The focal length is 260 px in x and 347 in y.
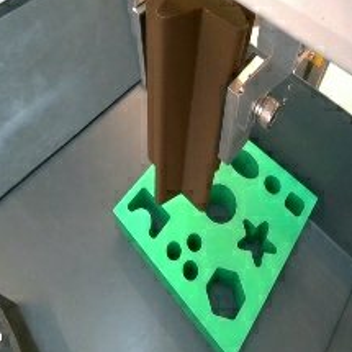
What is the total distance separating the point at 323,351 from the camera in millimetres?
367

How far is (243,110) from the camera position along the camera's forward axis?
114mm

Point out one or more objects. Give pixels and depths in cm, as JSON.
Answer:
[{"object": "green board", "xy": [218, 233], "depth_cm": 38.7}]

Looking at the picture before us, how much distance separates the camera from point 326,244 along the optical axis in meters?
0.430

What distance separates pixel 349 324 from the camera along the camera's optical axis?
0.364 m

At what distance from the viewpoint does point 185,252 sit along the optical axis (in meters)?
0.375

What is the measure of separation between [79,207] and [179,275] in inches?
8.42

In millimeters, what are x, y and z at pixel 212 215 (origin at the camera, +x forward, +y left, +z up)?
(450, -63, -51)

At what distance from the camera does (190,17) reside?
0.343 ft

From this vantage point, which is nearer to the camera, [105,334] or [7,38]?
[105,334]

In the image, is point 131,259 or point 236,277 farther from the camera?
point 131,259

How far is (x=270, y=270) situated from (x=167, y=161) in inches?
10.97

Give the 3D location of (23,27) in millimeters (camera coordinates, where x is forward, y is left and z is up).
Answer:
(461, 282, 207)

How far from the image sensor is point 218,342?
32.7 centimetres

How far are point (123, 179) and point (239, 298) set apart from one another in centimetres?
25.7

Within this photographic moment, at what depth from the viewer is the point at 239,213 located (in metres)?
0.399

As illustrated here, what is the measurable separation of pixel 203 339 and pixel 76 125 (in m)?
0.387

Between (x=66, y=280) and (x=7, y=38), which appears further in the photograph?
(x=7, y=38)
